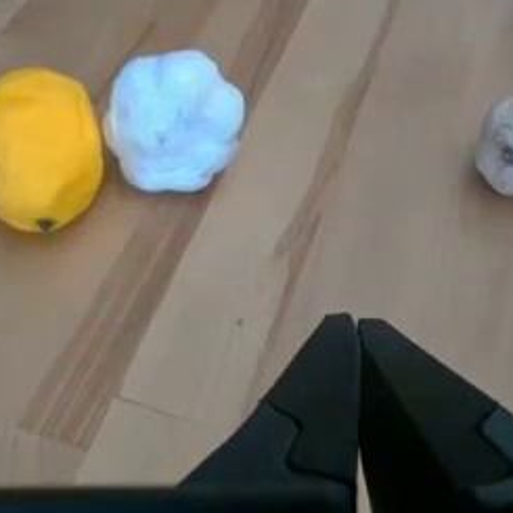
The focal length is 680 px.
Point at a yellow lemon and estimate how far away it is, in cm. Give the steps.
Position in the image: (42, 160)
Edges: (41, 70), (41, 231)
Size in the image = 231 - 70 = 161 px
Real size ≈ 6.3 cm
Depth = focal length × real size / size in the image = 680 × 6.3 / 161 = 26.6 cm
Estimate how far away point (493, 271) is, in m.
0.281
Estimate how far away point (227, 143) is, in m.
0.277
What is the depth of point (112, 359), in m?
0.248
